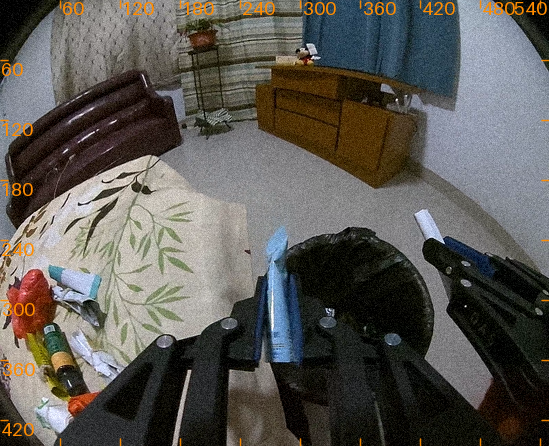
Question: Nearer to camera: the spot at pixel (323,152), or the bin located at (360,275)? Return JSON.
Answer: {"result": "bin located at (360,275)"}

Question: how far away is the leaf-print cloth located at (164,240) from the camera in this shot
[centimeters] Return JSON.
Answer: {"result_cm": 16.8}

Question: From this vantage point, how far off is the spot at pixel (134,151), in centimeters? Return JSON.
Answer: {"result_cm": 141.7}

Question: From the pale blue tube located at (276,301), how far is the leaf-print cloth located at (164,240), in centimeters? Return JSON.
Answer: {"result_cm": 12.4}

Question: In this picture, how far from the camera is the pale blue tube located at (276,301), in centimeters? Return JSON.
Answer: {"result_cm": 9.7}

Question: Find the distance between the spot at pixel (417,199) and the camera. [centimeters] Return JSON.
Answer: {"result_cm": 116.3}

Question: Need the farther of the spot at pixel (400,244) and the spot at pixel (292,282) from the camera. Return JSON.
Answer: {"result": "spot at pixel (400,244)"}

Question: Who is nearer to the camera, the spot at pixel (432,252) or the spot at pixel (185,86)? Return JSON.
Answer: {"result": "spot at pixel (432,252)"}

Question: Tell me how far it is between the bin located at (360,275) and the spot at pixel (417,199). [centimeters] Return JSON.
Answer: {"result_cm": 119.5}

